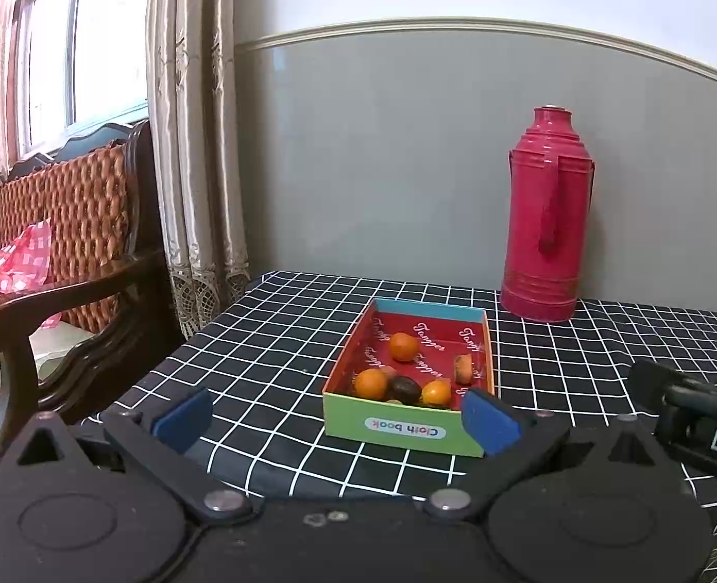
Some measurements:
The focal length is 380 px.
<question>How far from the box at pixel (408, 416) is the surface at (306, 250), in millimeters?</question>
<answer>In the real scene, the surface at (306, 250) and the box at pixel (408, 416) are separated by 582 mm, point to point.</answer>
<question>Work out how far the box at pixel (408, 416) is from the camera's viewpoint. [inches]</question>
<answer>The box at pixel (408, 416) has a depth from the camera of 13.3 in.</answer>
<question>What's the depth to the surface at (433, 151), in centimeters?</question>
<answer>From the lens, the surface at (433, 151) is about 70.6 cm away.</answer>
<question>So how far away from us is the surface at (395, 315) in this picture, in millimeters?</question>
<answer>In camera coordinates, the surface at (395, 315) has a depth of 561 mm.</answer>
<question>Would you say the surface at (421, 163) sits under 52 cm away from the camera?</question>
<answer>no</answer>
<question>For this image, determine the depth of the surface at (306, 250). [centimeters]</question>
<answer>The depth of the surface at (306, 250) is 85.6 cm.</answer>
